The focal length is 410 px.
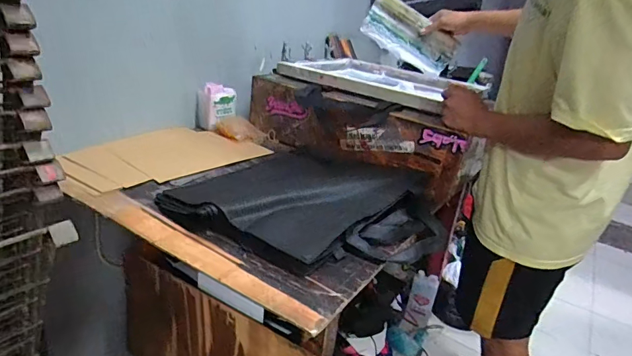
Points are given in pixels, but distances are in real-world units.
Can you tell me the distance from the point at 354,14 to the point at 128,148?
1378 mm

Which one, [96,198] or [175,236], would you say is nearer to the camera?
[175,236]

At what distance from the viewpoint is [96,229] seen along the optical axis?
1.004 meters

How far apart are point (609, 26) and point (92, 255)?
3.742 feet

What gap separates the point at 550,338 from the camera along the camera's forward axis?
5.568 ft

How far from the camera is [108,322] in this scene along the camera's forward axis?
1125 mm

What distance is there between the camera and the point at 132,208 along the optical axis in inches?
28.13

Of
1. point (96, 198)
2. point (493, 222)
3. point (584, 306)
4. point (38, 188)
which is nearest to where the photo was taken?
point (38, 188)

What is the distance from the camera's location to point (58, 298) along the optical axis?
100.9cm

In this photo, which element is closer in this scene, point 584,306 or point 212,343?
point 212,343

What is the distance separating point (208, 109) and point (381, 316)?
0.734 meters

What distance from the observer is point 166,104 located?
1.114 metres

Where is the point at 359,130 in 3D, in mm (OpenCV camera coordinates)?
(106, -116, 1008)

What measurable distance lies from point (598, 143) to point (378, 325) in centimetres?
64.2

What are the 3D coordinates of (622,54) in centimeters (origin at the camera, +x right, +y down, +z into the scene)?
(43.0, -17.3, 57.7)

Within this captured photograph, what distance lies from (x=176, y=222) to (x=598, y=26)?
0.705 m

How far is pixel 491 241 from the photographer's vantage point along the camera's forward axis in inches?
35.16

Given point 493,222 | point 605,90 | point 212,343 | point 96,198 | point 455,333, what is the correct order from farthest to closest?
point 455,333, point 212,343, point 493,222, point 96,198, point 605,90

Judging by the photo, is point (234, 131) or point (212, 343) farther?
point (234, 131)

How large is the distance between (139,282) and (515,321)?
931 millimetres

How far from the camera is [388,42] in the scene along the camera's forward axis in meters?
1.260

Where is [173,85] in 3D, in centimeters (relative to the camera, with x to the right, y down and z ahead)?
(-38.3, -25.0, 110.5)

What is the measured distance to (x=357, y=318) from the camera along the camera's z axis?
98.6 cm
